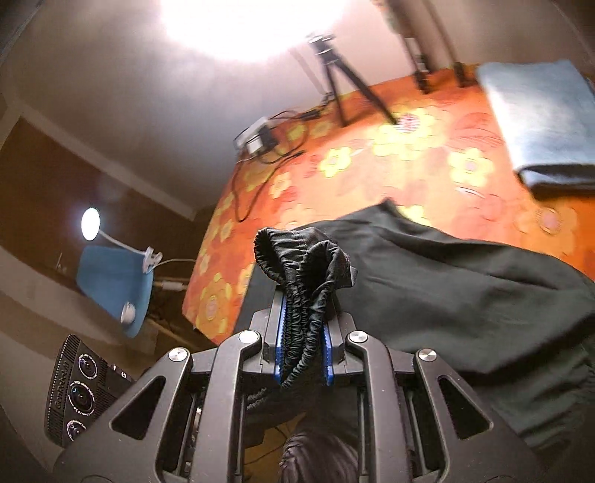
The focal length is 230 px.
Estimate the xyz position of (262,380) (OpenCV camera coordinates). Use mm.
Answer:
(-12, 50, 66)

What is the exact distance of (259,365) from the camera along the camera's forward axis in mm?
70

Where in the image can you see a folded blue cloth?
(540,119)

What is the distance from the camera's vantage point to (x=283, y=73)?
47.7 centimetres

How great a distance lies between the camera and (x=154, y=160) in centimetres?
105.7

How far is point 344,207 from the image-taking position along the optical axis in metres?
0.360

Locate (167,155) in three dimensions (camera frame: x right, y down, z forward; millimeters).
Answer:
(-666, -398, 978)

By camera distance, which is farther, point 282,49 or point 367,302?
point 282,49

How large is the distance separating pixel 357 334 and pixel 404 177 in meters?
0.292

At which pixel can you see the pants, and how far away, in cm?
(465, 290), 18.0 cm

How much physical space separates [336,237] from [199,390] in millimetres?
285

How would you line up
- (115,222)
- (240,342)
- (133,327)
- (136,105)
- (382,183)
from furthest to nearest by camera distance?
(115,222) > (133,327) > (136,105) > (382,183) > (240,342)

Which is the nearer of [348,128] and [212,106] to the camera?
[348,128]

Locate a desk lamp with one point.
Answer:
(90, 224)

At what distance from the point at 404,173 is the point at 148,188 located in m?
1.818

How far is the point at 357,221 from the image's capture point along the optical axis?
1.034ft

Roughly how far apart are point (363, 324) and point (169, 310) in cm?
140.5

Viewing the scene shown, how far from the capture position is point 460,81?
273mm

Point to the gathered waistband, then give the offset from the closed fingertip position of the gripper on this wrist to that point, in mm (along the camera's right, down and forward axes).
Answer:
(302, 271), offset (0, -19, -22)

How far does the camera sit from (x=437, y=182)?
269 millimetres

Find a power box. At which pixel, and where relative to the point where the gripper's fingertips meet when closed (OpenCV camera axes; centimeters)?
(256, 139), offset (-12.5, -30.9, 48.6)

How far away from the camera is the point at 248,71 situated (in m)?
0.481
